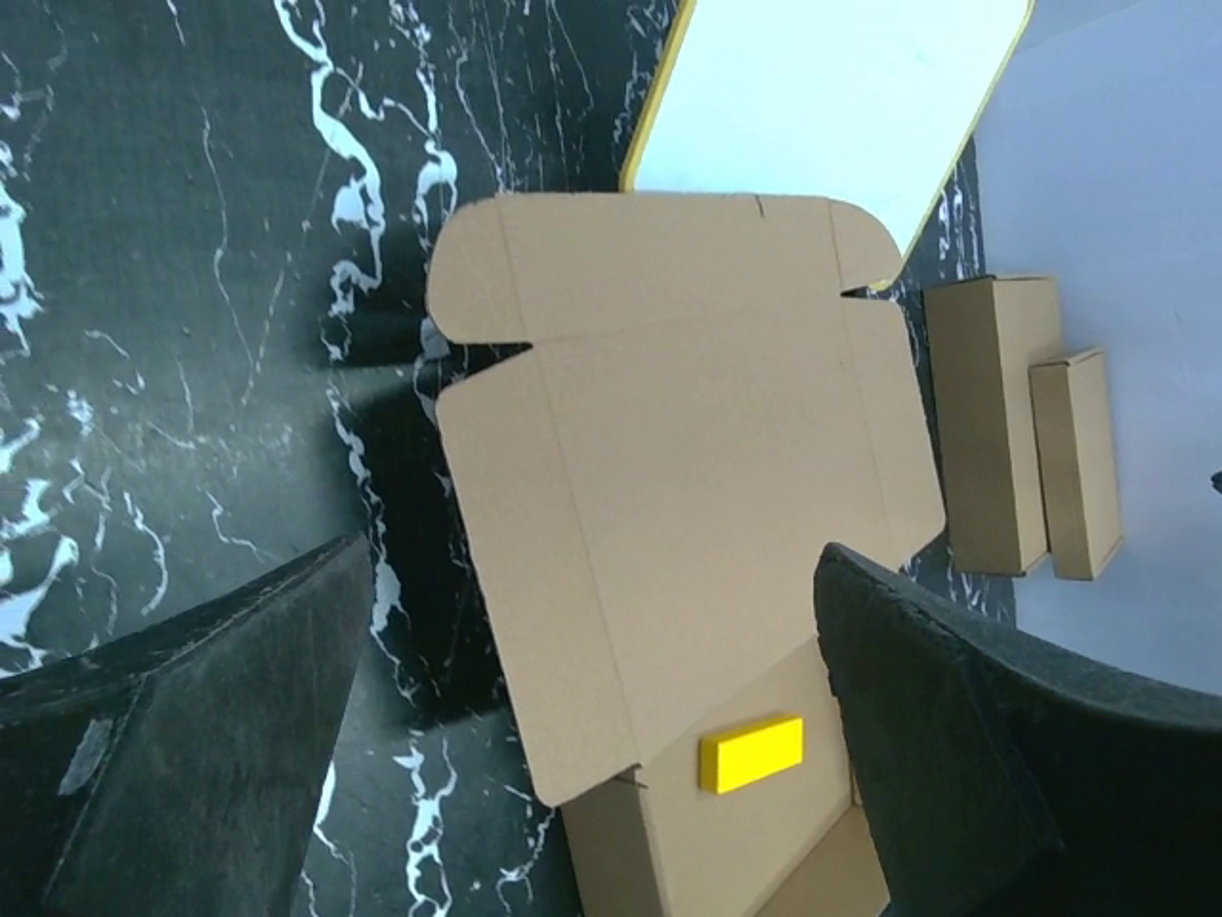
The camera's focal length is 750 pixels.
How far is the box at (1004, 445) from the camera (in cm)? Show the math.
Actual span ≈ 25.8 cm
Edges: (989, 277), (1016, 574)
Apparent span = √((1016 − 989)² + (574 − 277)²) = 298 px
Depth = focal length × actual span / apparent span = 750 × 25.8 / 298 = 64.9 cm
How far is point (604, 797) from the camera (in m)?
0.329
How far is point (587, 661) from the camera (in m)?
0.298
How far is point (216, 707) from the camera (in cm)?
9.0
